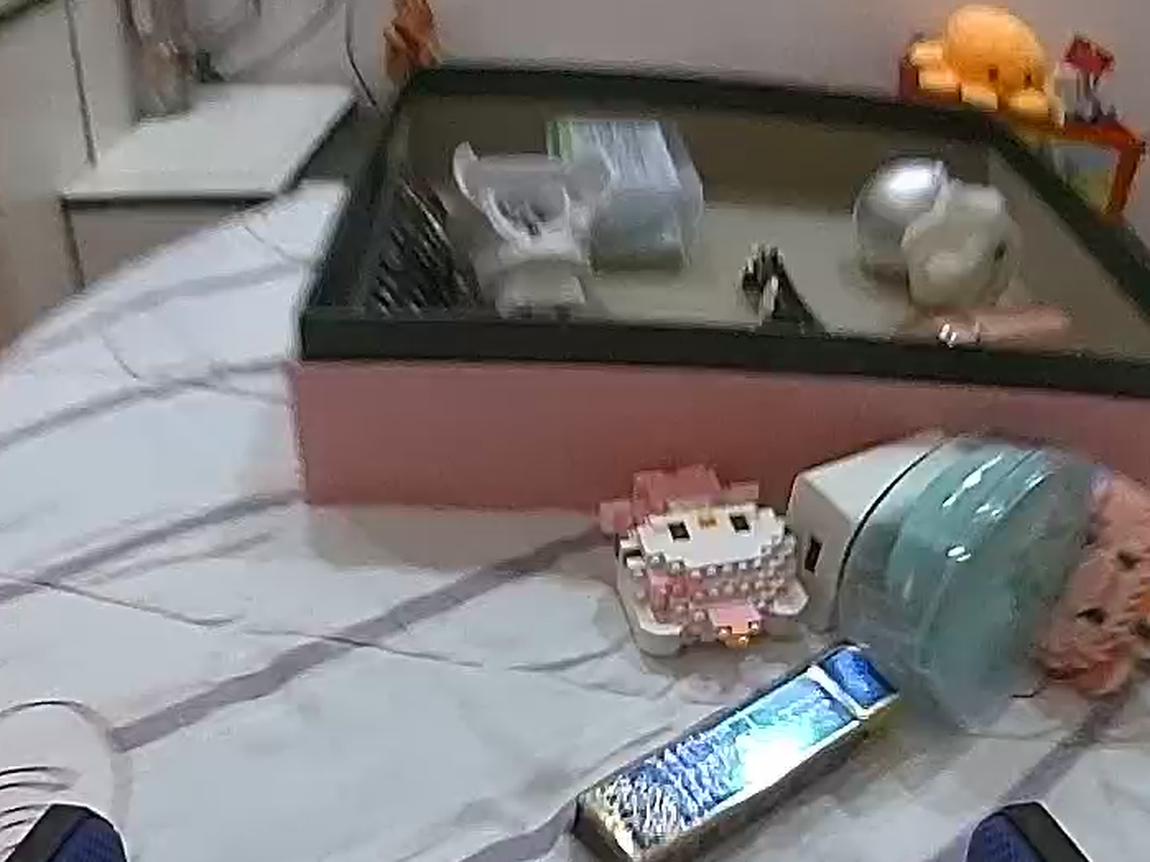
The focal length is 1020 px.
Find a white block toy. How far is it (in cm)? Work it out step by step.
Pixel: (711, 573)
Opposite edges: (615, 572), (797, 546)
Apparent size = sqrt((797 - 615)^2 + (572 - 546)^2) = 184 px
True size: about 4.6 cm
Depth = focal length * true size / apparent size = 1020 * 4.6 / 184 = 25.5 cm
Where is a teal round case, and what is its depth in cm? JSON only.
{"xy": [966, 573], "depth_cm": 20.6}
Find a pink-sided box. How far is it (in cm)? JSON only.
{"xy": [728, 433], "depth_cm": 26.4}
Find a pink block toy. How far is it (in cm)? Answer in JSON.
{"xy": [1131, 581], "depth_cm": 22.0}
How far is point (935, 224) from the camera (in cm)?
34.6
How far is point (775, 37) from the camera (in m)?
1.314
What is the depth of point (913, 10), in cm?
126.2
